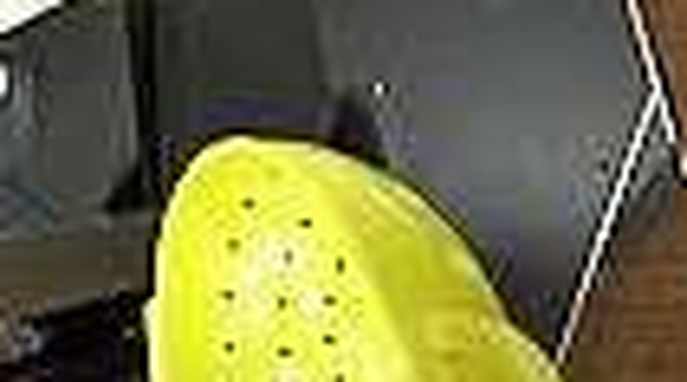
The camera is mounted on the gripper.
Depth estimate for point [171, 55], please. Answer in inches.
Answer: 23.4
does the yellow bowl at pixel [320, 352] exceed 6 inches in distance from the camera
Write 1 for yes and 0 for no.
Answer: 1
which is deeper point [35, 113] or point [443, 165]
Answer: point [35, 113]
